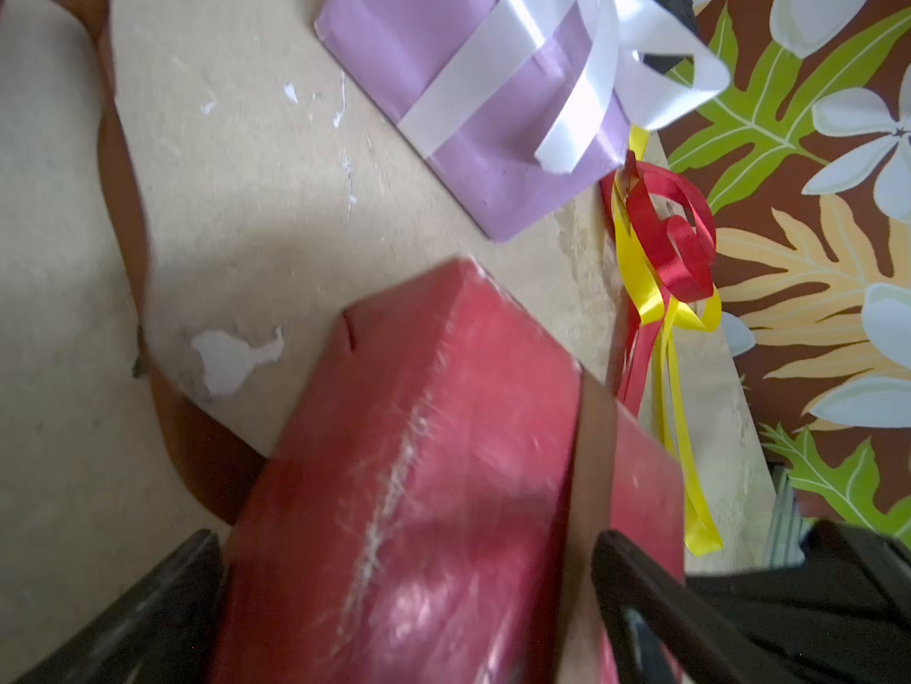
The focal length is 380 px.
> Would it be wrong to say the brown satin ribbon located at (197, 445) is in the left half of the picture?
No
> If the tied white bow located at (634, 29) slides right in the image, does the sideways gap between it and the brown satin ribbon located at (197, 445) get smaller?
No
